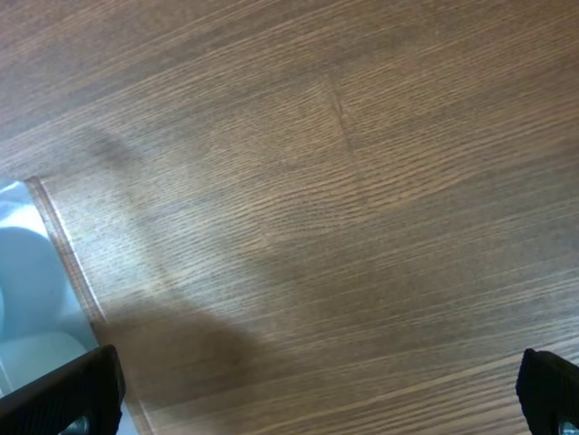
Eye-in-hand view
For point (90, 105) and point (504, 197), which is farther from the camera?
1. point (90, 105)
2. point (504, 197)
1
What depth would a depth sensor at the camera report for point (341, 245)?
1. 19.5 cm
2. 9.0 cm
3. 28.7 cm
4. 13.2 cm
3
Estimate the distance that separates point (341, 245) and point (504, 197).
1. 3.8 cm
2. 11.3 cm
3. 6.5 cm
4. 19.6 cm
2
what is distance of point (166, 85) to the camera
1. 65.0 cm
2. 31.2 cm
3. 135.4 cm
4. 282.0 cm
2
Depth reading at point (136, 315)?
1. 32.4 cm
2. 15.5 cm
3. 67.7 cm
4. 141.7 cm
1
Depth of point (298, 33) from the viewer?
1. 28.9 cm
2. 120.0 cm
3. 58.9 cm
1
